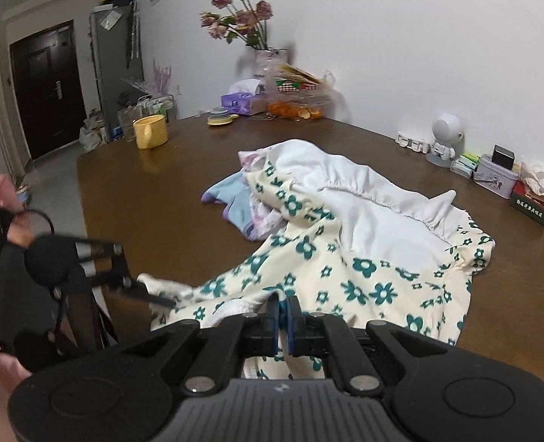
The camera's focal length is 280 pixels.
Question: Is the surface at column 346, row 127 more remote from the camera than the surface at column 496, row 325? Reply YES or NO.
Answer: YES

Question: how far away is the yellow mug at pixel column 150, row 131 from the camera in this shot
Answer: about 779 mm

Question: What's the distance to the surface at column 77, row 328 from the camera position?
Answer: about 193 mm

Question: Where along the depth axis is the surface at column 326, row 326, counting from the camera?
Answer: about 88 mm

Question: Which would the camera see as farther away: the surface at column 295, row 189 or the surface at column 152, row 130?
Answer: the surface at column 152, row 130

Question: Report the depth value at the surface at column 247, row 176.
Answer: about 449 mm

